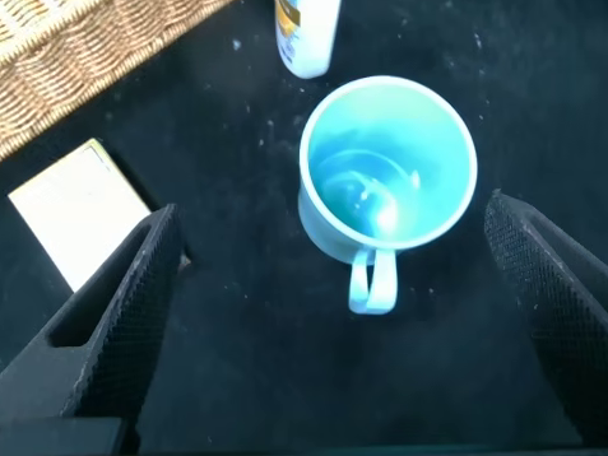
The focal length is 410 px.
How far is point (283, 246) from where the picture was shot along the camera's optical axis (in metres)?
0.262

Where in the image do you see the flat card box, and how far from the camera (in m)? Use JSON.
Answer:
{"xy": [79, 201], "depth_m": 0.247}

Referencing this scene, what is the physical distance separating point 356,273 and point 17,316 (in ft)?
0.672

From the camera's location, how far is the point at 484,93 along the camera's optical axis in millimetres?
291

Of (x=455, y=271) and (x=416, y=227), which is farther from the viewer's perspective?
(x=455, y=271)

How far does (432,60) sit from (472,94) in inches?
1.47

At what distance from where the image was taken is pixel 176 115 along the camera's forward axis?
0.279 m

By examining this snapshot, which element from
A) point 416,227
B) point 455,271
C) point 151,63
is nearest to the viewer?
point 416,227

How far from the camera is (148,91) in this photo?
282 millimetres

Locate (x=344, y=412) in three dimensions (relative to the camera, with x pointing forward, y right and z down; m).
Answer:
(0.239, 0.024, 0.107)

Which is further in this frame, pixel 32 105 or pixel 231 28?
pixel 231 28

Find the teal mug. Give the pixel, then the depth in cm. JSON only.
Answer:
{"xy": [386, 159], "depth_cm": 23.8}

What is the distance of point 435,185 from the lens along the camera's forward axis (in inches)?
8.19

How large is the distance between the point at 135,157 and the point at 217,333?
0.127 m

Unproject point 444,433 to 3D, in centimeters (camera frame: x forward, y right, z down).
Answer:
(23.7, 8.1, 11.9)

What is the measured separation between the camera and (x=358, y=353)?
247 millimetres

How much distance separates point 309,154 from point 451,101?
157mm

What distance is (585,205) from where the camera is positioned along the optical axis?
0.906 ft

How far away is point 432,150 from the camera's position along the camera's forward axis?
20.4cm
